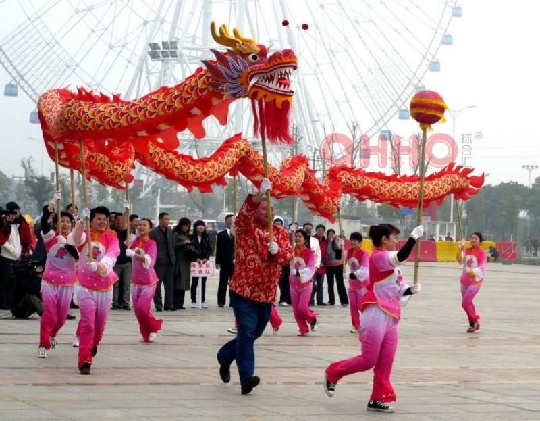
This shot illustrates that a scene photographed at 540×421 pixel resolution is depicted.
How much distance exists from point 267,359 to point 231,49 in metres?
3.42

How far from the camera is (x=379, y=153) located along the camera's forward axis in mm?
60062

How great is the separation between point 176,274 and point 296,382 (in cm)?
849

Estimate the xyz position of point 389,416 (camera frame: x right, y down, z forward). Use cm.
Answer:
(91, 156, 700)

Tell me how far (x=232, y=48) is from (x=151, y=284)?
3.67 m

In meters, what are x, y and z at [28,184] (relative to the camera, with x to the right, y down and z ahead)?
(-16.84, -1.79, 64.62)

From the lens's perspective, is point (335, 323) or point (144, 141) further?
point (335, 323)

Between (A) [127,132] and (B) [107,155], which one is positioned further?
(B) [107,155]

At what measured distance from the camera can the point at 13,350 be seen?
10.0 meters

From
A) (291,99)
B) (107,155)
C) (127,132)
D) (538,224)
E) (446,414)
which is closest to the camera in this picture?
(446,414)

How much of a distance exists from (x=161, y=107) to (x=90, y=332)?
2.87 m

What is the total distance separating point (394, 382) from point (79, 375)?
9.60 feet

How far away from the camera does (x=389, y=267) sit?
7.54 m

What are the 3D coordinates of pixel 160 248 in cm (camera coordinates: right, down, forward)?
(-191, 66, 1625)

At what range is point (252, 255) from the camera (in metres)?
8.05

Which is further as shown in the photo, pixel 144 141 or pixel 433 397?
pixel 144 141

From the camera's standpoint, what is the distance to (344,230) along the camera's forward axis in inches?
1550

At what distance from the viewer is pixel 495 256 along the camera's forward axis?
4831 centimetres

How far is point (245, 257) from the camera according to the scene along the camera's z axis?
26.5 feet

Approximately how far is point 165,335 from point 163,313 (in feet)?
12.4

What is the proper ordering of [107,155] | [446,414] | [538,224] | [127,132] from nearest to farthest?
[446,414] → [127,132] → [107,155] → [538,224]

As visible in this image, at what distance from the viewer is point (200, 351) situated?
35.1ft

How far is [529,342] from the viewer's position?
1296cm
